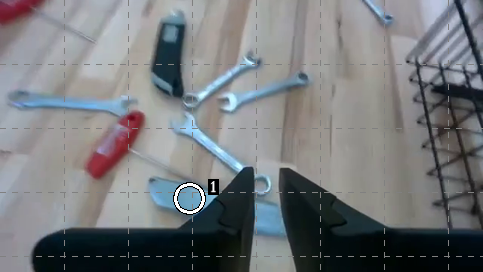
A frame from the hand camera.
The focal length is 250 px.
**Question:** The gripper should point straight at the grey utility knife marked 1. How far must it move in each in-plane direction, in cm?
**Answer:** left by 6.0 cm and down by 7.0 cm

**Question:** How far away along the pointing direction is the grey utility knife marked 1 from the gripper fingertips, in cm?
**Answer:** 8.9 cm

